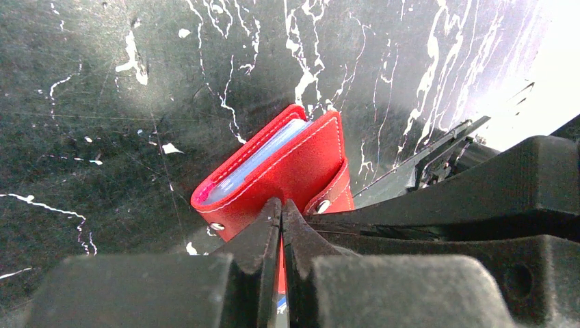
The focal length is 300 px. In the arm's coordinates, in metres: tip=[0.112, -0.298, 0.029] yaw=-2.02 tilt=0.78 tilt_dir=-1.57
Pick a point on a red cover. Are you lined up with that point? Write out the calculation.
Red cover: pixel (303, 174)
Where the gripper would land if lowered vertically: (259, 187)
Offset right in the picture ≈ 0.014 m
Offset up in the picture ≈ 0.011 m
Picture right, in the arm's axes = (cos(yaw), sin(yaw)) = (cos(-2.02), sin(-2.02)) = (-0.434, -0.901)
Picture up, in the arm's axes = (-sin(yaw), cos(yaw)) = (0.901, -0.434)
Move = offset right * picture right + offset up * picture up = 0.014 * (-0.434, -0.901) + 0.011 * (0.901, -0.434) = (0.004, -0.017) m
Target = tip + move = (0.112, -0.298) + (0.004, -0.017) = (0.116, -0.315) m
Distance to move = sqrt(0.004^2 + (-0.017)^2) = 0.017 m
Lined up (within 0.02 m)? 0.017 < 0.02, so yes
